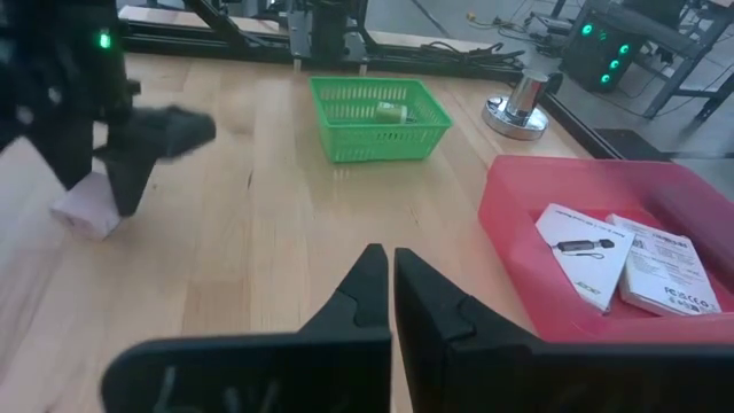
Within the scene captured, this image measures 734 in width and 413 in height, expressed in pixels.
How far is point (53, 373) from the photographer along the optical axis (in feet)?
0.74

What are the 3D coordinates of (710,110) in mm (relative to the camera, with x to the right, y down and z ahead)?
(2814, -756, 3007)

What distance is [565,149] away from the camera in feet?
1.79

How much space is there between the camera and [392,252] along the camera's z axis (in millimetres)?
95

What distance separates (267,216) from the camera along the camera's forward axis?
353mm

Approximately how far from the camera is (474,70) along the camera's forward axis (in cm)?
67.3

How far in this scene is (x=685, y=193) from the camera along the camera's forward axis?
42.2 cm

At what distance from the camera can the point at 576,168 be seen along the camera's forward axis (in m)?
0.41

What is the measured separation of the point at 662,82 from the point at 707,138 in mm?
539

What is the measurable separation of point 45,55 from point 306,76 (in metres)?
0.39

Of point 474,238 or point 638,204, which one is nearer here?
point 474,238

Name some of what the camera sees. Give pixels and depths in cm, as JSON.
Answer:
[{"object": "charger", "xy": [85, 209], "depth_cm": 28.9}]

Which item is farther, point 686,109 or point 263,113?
point 686,109

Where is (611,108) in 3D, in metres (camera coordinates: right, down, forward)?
(1.952, -0.755, 2.926)

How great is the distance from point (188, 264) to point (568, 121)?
58.1cm

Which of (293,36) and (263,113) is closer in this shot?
(263,113)

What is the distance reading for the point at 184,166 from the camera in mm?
382

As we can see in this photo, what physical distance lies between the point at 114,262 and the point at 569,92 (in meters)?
3.47
